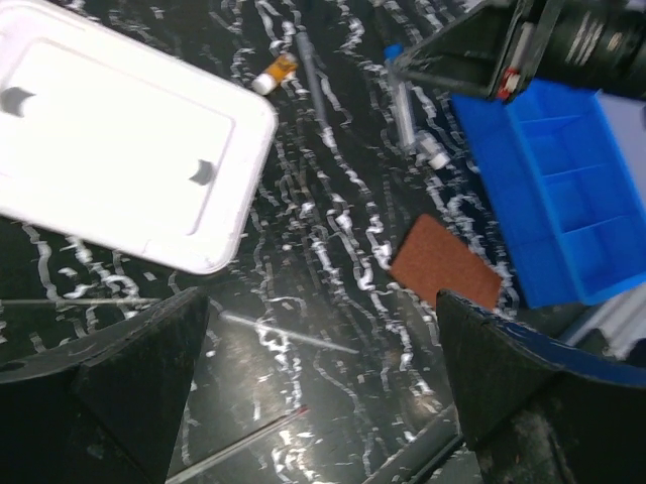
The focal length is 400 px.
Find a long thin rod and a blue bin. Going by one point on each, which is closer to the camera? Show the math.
Long thin rod: pixel (198, 468), depth ~ 35.4 cm
Blue bin: pixel (568, 207), depth ~ 61.6 cm
Comparison: 35.4 < 61.6
Answer: long thin rod
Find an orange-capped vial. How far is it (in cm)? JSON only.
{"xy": [286, 65], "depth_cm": 48.9}
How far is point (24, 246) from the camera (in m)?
0.348
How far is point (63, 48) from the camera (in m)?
0.397
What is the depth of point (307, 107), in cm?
49.5
